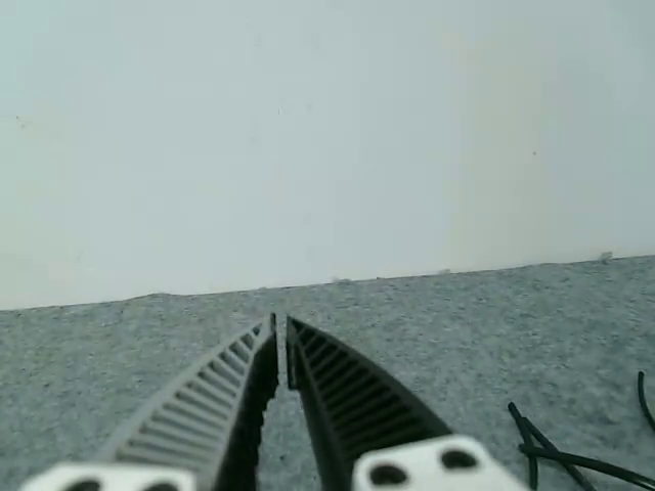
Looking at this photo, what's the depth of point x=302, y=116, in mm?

Estimated at 430 millimetres.

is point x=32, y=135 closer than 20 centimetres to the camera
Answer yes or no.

No

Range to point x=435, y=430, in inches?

Approximately 3.2 inches.

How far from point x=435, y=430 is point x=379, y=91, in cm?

My estimate is 39.4 centimetres.

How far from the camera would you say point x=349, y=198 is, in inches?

About 18.5 inches.

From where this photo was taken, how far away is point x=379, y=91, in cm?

Approximately 43.2 centimetres.

